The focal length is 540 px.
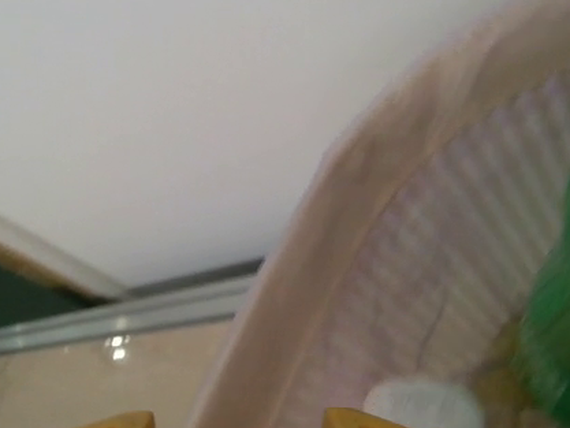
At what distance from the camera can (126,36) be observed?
0.381 m

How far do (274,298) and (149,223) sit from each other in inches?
19.94

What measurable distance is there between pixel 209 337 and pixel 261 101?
0.831 feet

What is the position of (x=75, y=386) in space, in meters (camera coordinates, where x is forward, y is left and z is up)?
(0.630, 0.257, -0.211)

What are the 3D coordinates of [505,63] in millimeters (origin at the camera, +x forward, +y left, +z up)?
(132, -51, 35)

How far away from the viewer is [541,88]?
5.51 inches

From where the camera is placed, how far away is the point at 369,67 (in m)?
0.386

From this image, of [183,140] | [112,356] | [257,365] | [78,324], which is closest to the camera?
[257,365]

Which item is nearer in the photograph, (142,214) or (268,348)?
(268,348)

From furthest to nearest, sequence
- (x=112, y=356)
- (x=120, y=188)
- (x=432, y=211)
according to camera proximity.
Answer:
(x=112, y=356)
(x=120, y=188)
(x=432, y=211)

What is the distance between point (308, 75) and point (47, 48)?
197 millimetres

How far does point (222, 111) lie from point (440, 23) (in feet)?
0.573

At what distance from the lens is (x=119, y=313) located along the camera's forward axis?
65.9cm

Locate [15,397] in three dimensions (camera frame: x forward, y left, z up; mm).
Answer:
(691, 368, -250)

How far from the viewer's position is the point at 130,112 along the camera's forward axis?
0.449 m

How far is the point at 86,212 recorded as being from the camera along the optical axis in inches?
23.71

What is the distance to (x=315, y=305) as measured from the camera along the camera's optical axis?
132 mm

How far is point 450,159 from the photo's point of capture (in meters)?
0.145

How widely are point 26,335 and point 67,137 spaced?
41.0 cm

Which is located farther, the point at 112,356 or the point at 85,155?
the point at 112,356

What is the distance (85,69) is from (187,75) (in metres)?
0.082

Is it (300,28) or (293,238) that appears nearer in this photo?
(293,238)

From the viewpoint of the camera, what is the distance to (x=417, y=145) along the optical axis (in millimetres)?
138
